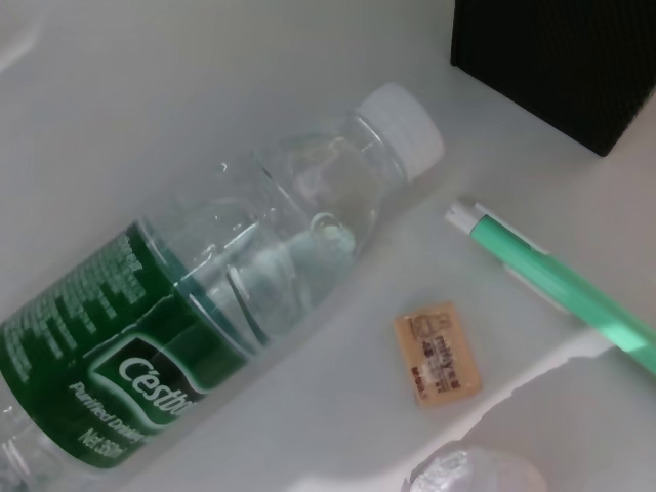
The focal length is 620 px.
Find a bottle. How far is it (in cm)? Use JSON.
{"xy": [119, 349], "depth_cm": 18.3}
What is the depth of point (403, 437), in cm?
21.9
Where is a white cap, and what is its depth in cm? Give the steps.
Pixel: (395, 115)
Edges: (375, 92), (432, 165)
Apparent size = sqrt((432 - 375)**2 + (165 - 92)**2) = 93 px
Actual size ~ 3.3 cm
Depth = focal length * actual size / apparent size = 620 * 3.3 / 93 = 22.0 cm
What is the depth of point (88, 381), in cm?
18.3
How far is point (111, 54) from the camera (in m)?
0.280
